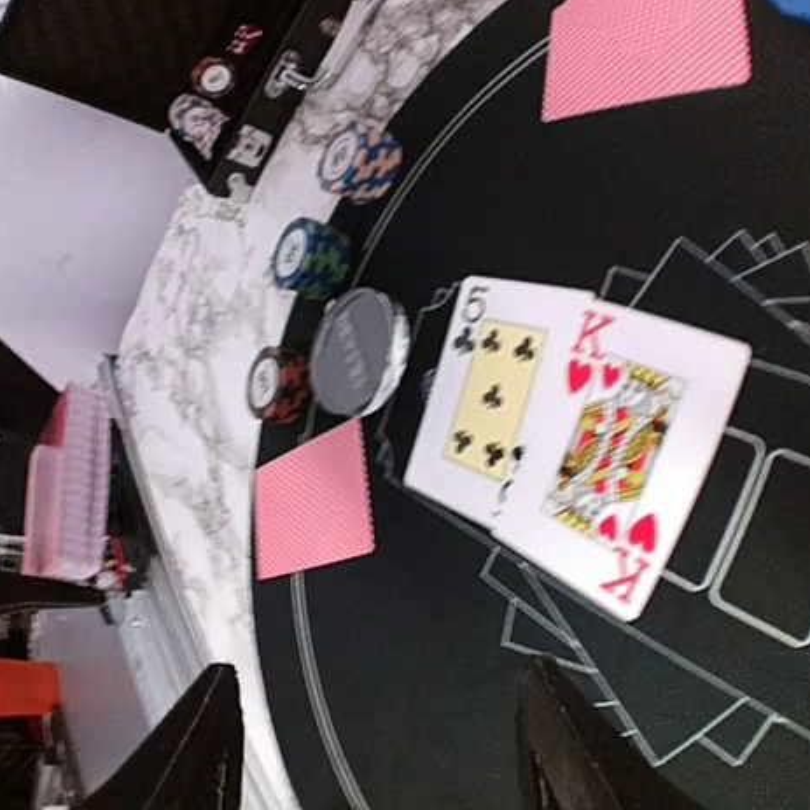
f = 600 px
To point straight at the red-backed card @ x=639, y=35, the robot's hand shifts in its camera picture up.
The estimated depth of the red-backed card @ x=639, y=35 from the camera is 191 mm.
In this image, the red-backed card @ x=639, y=35 sits on the gripper's right.
